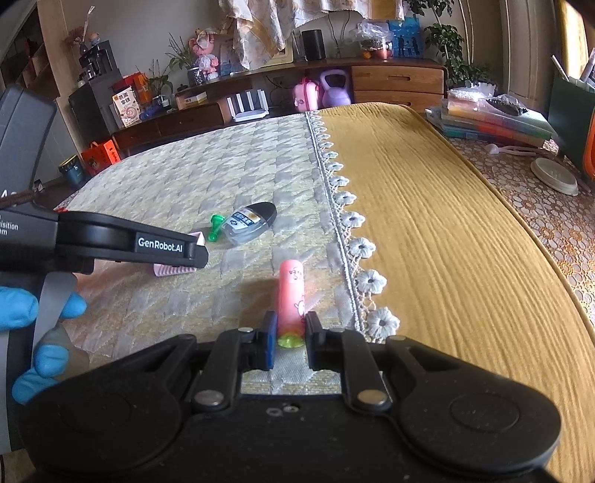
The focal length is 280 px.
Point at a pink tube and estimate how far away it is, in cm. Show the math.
Position in the image: (292, 294)
Opposite edges: (276, 303), (304, 303)
Apparent size = 304 - 276 = 28 px
Physical size ≈ 1.5 cm
Distance from the camera = focal length × physical size / apparent size = 280 × 1.5 / 28 = 15.0 cm
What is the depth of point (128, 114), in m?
1.812
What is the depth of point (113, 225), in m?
0.102
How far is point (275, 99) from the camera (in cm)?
169.8
